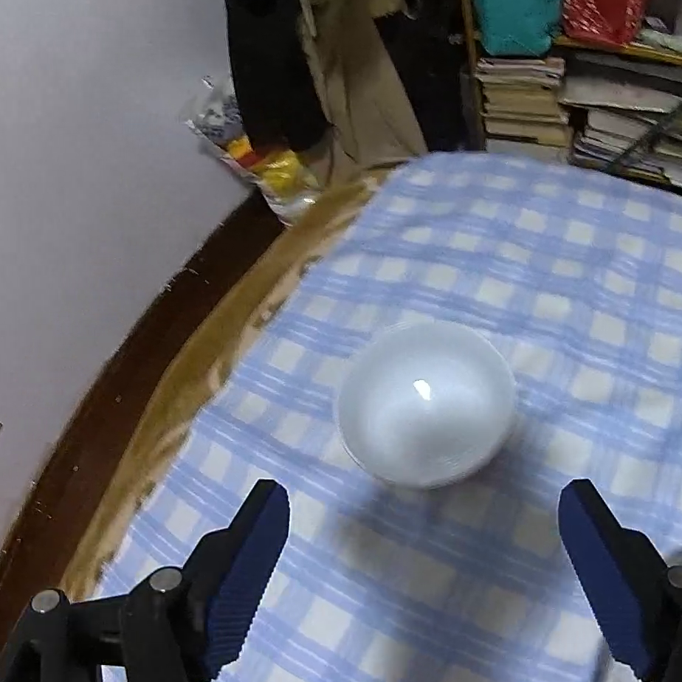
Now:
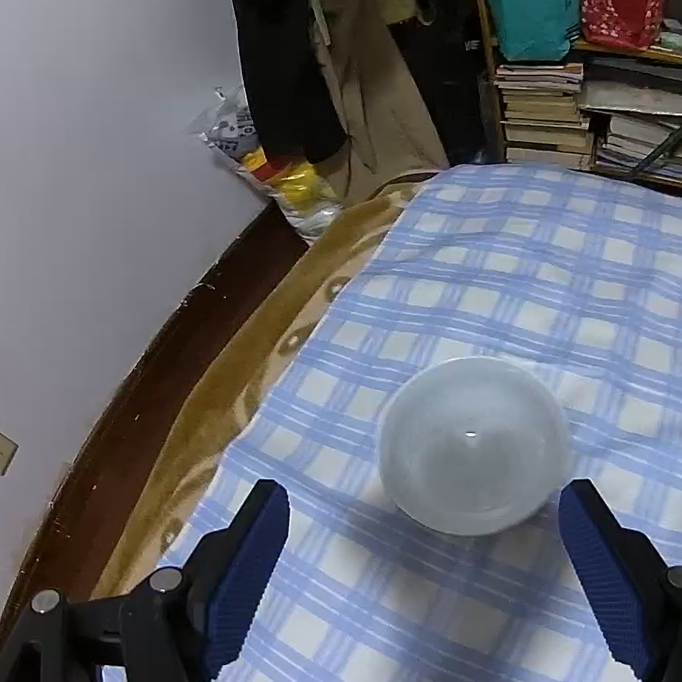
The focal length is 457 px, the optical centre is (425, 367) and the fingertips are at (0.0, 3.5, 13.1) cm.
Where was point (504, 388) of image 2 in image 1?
[458, 353]
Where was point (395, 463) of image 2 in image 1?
[353, 422]
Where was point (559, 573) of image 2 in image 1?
[511, 533]
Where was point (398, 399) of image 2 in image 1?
[358, 364]
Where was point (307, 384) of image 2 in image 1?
[277, 354]
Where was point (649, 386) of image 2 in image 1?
[601, 357]
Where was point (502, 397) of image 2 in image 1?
[455, 361]
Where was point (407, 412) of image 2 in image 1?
[366, 375]
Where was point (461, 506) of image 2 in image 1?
[411, 460]
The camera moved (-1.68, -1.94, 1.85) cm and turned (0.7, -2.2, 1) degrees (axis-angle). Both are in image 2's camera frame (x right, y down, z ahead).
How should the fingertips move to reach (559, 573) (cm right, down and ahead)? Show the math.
Same point in image 1: (511, 533)
Lens distortion: too large to triangulate
Depth ≈ 24.9 cm
Right of the camera ≈ 8.1 cm
Down from the camera ≈ 12.5 cm
Offset = (right, down, depth) − fingertips = (8.1, 12.5, 24.9) − (0.0, 3.5, 13.1) = (8.1, 9.0, 11.8) cm
If I closed now, would that point be between the fingertips? no
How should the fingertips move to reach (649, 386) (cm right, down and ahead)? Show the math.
Same point in image 1: (601, 357)
Lens distortion: too large to triangulate
Depth ≈ 30.3 cm
Right of the camera ≈ 16.3 cm
Down from the camera ≈ 1.4 cm
Offset = (right, down, depth) − fingertips = (16.3, 1.4, 30.3) − (0.0, 3.5, 13.1) = (16.3, -2.1, 17.2) cm
If I closed now, would that point be between the fingertips? no
